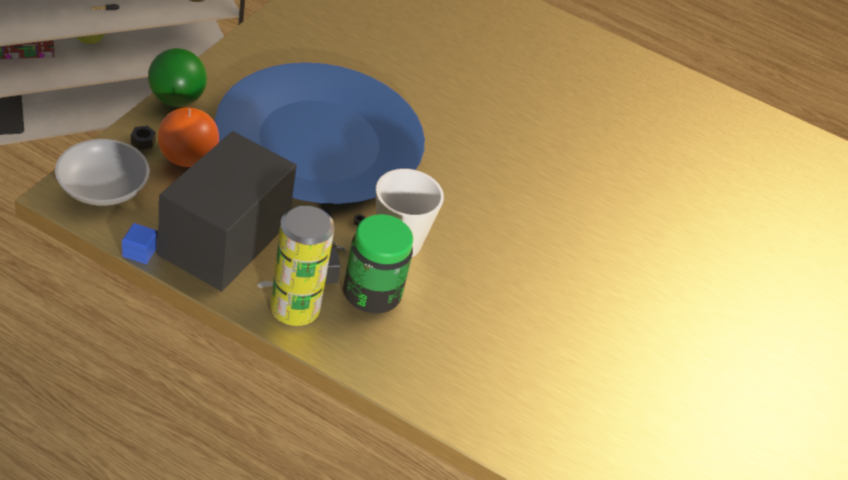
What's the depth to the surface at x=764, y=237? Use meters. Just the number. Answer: 1.47
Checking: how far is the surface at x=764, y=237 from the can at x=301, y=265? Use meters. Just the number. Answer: 0.62
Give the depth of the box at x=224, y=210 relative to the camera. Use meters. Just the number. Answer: 1.21
